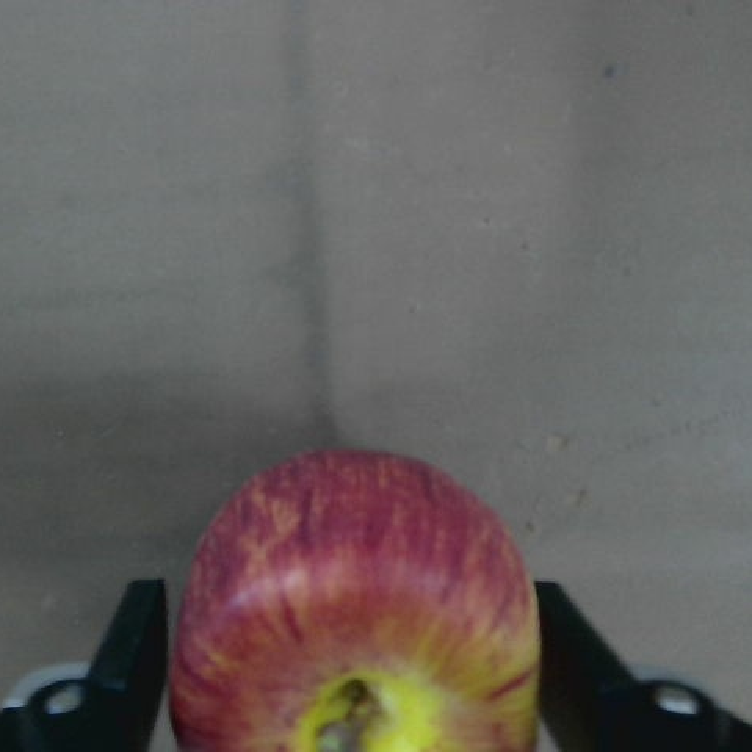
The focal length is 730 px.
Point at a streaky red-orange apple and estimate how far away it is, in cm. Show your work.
Location: (351, 611)
Endpoints: (184, 601), (536, 601)
Span in pixels = 536 - 184 = 352 px
True span ≈ 5.7 cm
Distance from the camera = focal length · true span / span in pixels = 730 · 5.7 / 352 = 11.8 cm
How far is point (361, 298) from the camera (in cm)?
16.0
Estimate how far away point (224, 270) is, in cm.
15.9
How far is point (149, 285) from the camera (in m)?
0.161
